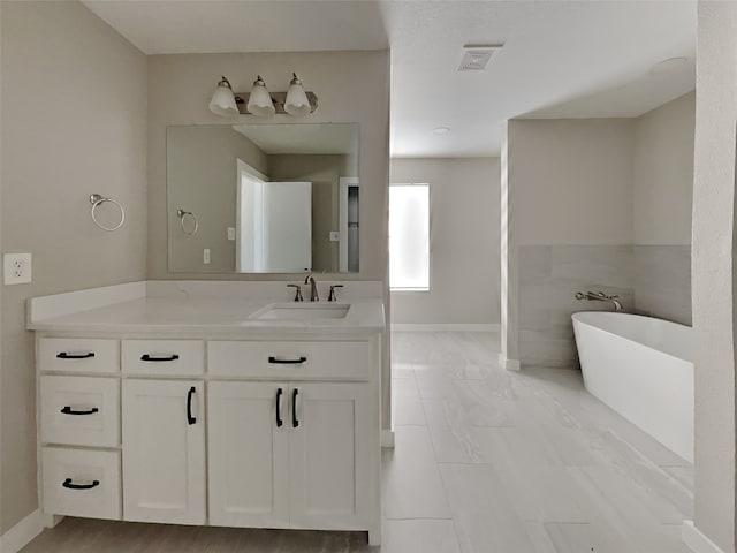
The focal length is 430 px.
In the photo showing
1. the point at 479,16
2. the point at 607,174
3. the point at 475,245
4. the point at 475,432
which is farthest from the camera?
the point at 475,245

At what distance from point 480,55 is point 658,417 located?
2.46 meters

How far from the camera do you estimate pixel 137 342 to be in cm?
171

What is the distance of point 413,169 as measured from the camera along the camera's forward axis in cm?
600

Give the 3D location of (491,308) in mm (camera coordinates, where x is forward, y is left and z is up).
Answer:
(6035, -1708, -441)

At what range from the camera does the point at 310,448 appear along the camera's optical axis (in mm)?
1668

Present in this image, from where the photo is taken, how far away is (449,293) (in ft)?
19.9

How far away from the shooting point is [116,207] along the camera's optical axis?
228 cm

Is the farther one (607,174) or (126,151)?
(607,174)

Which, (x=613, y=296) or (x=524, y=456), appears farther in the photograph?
(x=613, y=296)

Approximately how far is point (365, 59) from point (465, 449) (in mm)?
2351

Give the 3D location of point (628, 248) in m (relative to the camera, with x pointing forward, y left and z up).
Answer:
(4.14, -2.48, 0.27)

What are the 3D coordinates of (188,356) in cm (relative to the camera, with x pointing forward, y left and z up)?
(169, 70, -31)

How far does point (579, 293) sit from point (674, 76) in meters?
1.92

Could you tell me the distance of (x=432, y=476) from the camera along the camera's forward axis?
225 centimetres

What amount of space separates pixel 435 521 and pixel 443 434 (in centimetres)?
86

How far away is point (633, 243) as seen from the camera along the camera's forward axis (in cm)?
413

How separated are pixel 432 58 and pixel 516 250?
2.09 m

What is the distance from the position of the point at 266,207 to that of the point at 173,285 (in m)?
0.72

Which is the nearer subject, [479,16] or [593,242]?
[479,16]

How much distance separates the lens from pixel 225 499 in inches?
66.5

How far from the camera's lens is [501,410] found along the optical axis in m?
3.12

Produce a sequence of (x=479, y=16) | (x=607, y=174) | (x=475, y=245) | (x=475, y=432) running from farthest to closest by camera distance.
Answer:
(x=475, y=245) → (x=607, y=174) → (x=475, y=432) → (x=479, y=16)
